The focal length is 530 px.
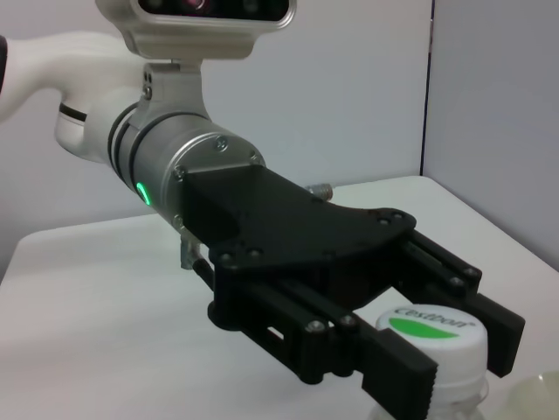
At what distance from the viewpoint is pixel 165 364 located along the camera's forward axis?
0.477 m

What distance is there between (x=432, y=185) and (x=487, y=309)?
65.0 cm

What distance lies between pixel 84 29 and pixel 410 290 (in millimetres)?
575

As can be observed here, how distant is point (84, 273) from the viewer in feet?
2.040

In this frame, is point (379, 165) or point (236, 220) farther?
point (379, 165)

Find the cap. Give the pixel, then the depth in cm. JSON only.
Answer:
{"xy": [427, 331], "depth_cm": 15.6}

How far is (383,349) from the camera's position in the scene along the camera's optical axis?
0.147 meters

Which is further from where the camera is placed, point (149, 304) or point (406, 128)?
point (406, 128)

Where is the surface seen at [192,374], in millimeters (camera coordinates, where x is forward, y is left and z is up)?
(464, 81, -141)

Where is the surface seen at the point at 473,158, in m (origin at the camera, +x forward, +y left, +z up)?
(0.708, -0.251, 0.070)

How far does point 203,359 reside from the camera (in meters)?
0.481

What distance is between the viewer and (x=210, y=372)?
0.465 meters

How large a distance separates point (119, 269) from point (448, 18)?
0.526 metres

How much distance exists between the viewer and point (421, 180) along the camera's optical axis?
2.687ft

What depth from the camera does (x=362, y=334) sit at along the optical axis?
0.154m

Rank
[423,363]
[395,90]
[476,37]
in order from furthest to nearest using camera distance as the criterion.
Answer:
[395,90]
[476,37]
[423,363]

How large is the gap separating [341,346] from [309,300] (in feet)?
0.057

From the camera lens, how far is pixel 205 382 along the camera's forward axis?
1.490ft
